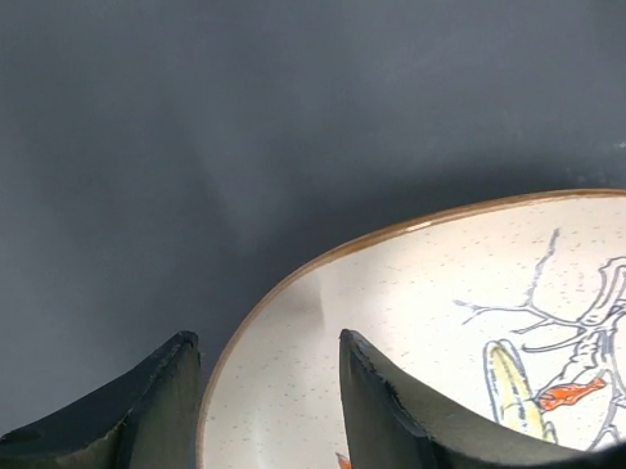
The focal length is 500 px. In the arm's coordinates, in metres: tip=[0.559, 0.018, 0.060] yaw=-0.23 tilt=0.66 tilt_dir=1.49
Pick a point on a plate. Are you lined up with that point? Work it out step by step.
Plate: pixel (521, 303)
Where the gripper would land, going straight down: (270, 332)
Error right in the image ≈ 0.079 m
Error up in the image ≈ 0.008 m
Image right, in the arm's axes = (cos(yaw), sin(yaw)) = (cos(-0.23), sin(-0.23)) = (0.974, -0.228)
Image up, in the arm's axes = (-sin(yaw), cos(yaw)) = (0.228, 0.974)
Move = error right * image right + error up * image up = 0.079 * (0.974, -0.228) + 0.008 * (0.228, 0.974) = (0.079, -0.010) m
Goal = tip + move = (0.559, 0.018) + (0.079, -0.010) = (0.638, 0.008) m
Length of the move = sqrt(0.079^2 + (-0.010)^2) = 0.080 m
Lined up (within 0.02 m)? 0.080 >= 0.02, so no
